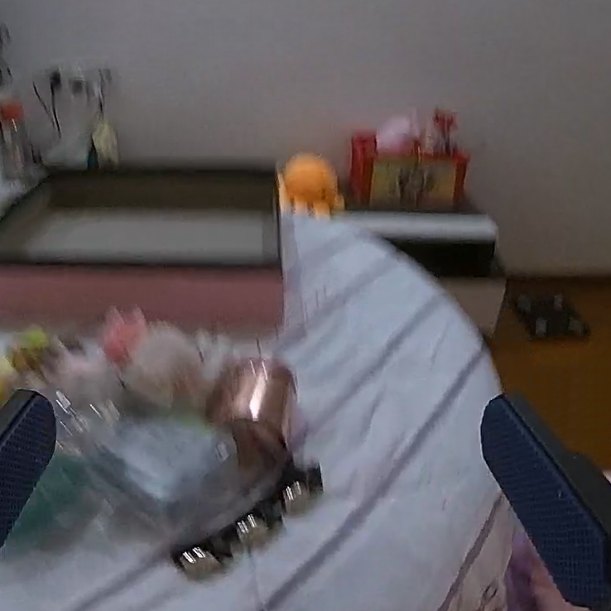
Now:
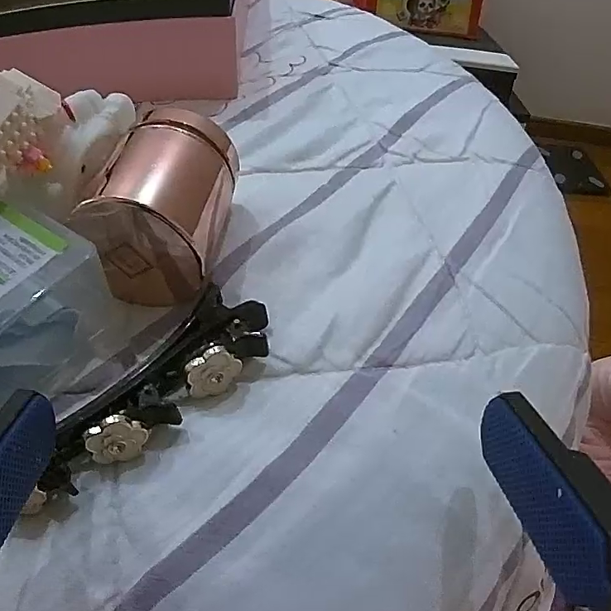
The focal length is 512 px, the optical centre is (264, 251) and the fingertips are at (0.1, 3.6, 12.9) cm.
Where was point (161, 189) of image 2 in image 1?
[260, 408]
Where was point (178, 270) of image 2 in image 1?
[270, 451]
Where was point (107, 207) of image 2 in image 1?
[233, 421]
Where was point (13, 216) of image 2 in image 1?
[176, 417]
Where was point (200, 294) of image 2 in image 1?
[284, 462]
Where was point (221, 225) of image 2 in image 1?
[290, 422]
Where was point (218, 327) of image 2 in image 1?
[297, 478]
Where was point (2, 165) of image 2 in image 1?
[169, 388]
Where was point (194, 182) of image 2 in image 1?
[276, 401]
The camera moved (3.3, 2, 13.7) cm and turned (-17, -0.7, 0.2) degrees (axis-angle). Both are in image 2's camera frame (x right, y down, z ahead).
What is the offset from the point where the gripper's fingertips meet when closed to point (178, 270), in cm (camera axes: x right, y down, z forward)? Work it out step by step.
Same point in image 1: (270, 451)
Lens distortion: small
Corrected for the turn = (270, 451) rotated by (17, 0.7, -0.2) degrees = (276, 290)
Parallax in x = 276 − 178 = 98 px
Pixels from centre = 276 − 264 = 12 px
Depth = (focal length × move right − pixels from centre × move ahead) / parallax = (512 × 3.3 − 12 × 13.7) / 98 = (1689.6 − 164.4) / 98 = 1525.2 / 98 = 15.6 cm
Right of the camera = (x − centre x) × depth / focal length = (178 − 264) × 15.6 / 512 = -2.6 cm
Down from the camera = (y − centre y) × depth / focal length = (270 − 251) × 15.6 / 512 = 0.6 cm
Offset = (right, down, depth) − fingertips = (-2.6, 0.6, 15.6) − (0.1, 3.6, 12.9) = (-2.7, -3.0, 2.7) cm
Would closing now pinch that exact spot? no
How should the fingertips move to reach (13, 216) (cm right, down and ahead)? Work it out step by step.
Same point in image 1: (176, 417)
Lens distortion: too large to triangulate
Depth by eye ≈ 14.2 cm
Right of the camera ≈ -7.6 cm
Down from the camera ≈ -1.1 cm
Offset = (right, down, depth) − fingertips = (-7.6, -1.1, 14.2) − (0.1, 3.6, 12.9) = (-7.7, -4.7, 1.3) cm
Would closing now pinch that exact spot? no
